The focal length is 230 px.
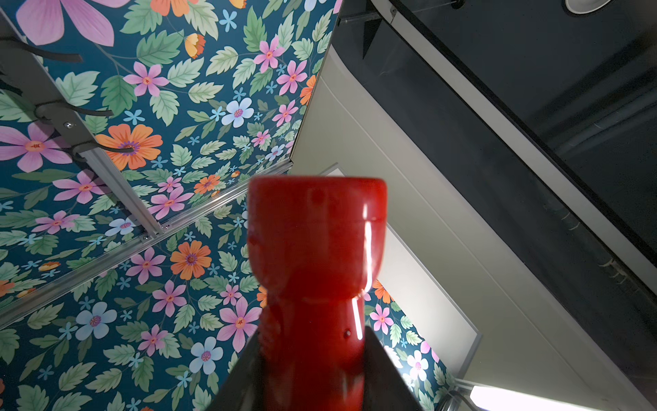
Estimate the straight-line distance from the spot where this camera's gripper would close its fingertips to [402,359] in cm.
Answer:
93.6

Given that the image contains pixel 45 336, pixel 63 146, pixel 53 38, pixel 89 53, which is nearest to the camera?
pixel 53 38

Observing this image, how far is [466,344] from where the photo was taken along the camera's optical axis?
102.3 cm

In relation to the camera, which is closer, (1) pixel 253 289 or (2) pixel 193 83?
(2) pixel 193 83

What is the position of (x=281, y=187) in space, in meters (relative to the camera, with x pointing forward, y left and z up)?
(0.069, 0.011, 0.006)

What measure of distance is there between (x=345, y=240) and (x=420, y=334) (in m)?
1.025

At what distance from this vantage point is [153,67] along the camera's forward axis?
36.3 centimetres

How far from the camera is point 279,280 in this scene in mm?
71

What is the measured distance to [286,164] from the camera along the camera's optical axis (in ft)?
3.174

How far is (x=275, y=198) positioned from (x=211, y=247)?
0.809m

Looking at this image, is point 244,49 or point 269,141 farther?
point 269,141

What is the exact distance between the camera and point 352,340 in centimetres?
7.4

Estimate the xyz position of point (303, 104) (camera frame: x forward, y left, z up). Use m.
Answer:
(0.701, 0.044, 0.293)

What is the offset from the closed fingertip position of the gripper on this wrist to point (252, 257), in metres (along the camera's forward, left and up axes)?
(-0.020, 0.021, 0.035)

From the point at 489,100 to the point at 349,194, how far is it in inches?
61.88

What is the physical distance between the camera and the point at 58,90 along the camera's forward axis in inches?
11.21

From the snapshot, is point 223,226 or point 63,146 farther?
point 223,226

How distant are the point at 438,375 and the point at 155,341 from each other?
0.967 m

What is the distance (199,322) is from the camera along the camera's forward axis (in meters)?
0.700

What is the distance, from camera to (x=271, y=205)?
70 millimetres

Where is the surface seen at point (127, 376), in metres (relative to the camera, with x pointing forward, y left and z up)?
(0.610, 0.507, -0.423)

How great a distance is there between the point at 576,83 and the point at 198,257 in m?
1.883

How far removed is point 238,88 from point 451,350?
121.6cm

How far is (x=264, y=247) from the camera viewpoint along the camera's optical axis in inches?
2.82

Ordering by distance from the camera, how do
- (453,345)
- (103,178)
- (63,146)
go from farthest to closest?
(453,345) > (103,178) > (63,146)

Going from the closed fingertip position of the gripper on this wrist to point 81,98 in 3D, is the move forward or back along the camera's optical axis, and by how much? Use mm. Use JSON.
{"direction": "forward", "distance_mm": 241}

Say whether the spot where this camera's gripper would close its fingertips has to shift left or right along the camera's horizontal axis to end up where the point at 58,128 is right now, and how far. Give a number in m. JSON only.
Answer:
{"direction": "left", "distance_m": 0.356}
